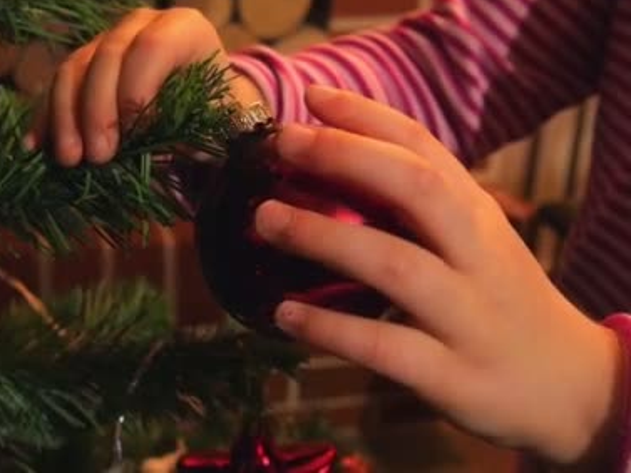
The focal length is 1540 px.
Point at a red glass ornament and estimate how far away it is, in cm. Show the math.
Position in the image: (256, 258)
Endpoints: (213, 176), (369, 316)
Apparent size = sqrt((369 - 213)**2 + (316 - 176)**2) = 210 px
Physical size ~ 7.1 cm
Depth = focal length * physical size / apparent size = 1540 * 7.1 / 210 = 52.1 cm
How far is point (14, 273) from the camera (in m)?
1.295
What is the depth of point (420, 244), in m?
0.519
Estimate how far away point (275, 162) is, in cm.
51.5
